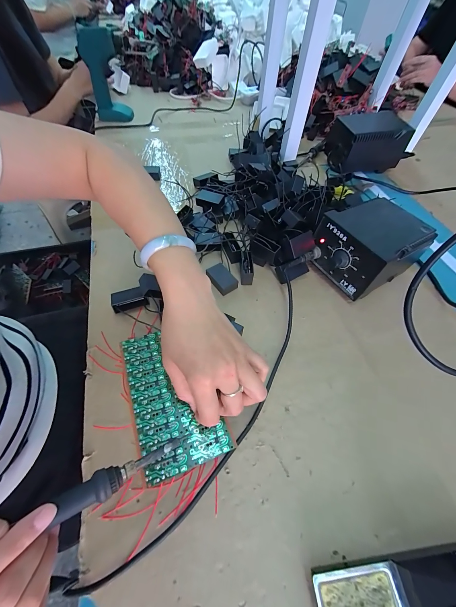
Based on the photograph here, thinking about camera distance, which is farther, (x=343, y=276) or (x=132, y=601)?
(x=343, y=276)

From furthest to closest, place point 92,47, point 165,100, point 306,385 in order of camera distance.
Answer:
point 165,100 > point 92,47 > point 306,385

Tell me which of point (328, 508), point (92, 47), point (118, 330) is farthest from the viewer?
point (92, 47)

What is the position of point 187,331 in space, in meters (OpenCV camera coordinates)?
(-0.037, 0.025, 0.213)

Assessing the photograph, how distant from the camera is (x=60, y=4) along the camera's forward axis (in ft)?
4.524

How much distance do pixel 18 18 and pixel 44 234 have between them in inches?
40.62

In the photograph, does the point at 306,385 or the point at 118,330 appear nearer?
the point at 306,385

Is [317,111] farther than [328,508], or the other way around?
[317,111]

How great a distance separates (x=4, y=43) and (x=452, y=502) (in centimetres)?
129.9

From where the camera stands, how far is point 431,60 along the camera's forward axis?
83.8cm

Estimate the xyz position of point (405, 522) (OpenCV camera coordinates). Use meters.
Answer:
(0.169, 0.209, 0.227)

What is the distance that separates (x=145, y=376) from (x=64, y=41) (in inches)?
87.36

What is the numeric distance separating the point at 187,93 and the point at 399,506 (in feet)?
3.754

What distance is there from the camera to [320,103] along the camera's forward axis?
661 millimetres

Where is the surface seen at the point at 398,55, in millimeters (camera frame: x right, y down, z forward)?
(410, -598, 571)

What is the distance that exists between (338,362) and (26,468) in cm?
41.3

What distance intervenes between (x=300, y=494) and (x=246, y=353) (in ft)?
0.496

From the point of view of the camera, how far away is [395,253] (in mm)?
312

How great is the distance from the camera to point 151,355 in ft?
0.970

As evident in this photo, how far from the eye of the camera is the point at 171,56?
808 millimetres

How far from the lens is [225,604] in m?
0.195

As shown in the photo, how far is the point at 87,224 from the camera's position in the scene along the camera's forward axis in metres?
1.463

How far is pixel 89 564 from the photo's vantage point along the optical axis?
7.99 inches
